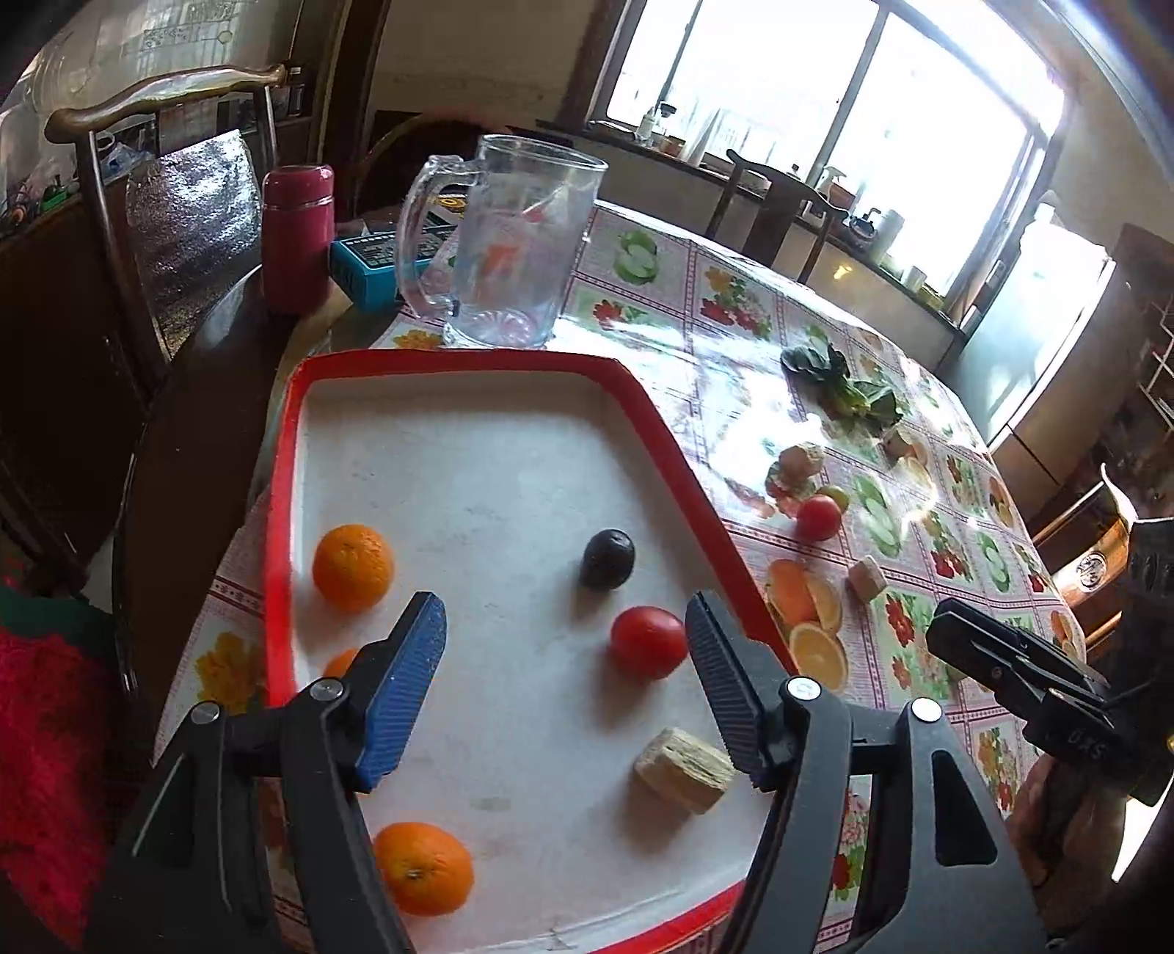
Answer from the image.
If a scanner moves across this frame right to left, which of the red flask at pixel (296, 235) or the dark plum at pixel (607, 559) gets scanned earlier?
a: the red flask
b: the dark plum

b

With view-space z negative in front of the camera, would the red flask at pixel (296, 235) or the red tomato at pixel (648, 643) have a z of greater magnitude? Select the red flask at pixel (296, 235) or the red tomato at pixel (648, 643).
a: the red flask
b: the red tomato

a

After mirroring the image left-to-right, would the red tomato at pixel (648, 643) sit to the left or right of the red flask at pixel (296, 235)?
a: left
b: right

a

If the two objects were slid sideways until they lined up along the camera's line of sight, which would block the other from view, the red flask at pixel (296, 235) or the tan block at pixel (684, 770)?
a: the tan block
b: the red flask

a

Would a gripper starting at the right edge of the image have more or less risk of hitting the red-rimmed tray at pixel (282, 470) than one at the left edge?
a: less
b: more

a

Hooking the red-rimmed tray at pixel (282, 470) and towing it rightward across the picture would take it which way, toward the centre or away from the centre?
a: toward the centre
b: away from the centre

a

